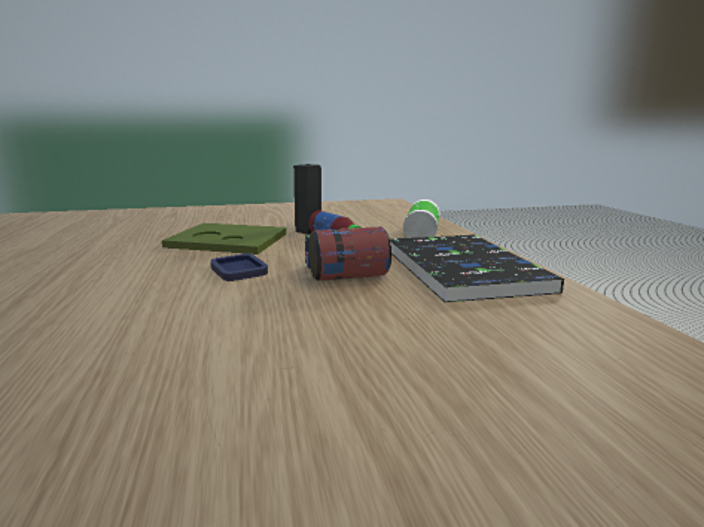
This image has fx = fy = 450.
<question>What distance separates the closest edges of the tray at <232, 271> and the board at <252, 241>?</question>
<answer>3.6 centimetres</answer>
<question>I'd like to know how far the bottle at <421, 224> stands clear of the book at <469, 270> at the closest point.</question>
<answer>1.7 centimetres</answer>
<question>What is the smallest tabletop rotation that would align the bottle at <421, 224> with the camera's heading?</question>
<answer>12°</answer>
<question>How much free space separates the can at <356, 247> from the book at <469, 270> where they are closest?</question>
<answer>4.4 centimetres</answer>
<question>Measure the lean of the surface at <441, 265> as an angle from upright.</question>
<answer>90°</answer>
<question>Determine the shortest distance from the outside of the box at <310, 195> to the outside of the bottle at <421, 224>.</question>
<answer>17.7 centimetres</answer>
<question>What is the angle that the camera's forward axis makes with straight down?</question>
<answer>72°</answer>
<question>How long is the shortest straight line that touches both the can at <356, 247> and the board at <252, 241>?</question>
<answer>13.9 centimetres</answer>
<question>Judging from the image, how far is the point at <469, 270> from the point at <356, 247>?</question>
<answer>16.5 centimetres</answer>
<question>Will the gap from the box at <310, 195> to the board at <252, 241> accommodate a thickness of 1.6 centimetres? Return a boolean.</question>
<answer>true</answer>
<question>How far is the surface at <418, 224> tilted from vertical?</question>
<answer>0°</answer>
